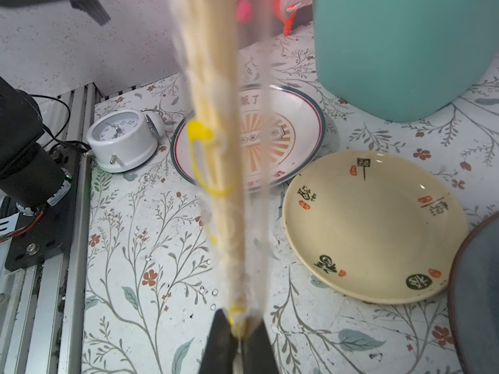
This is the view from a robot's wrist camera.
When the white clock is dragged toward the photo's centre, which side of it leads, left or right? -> Right.
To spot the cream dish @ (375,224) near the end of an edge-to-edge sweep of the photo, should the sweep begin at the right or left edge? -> Left.
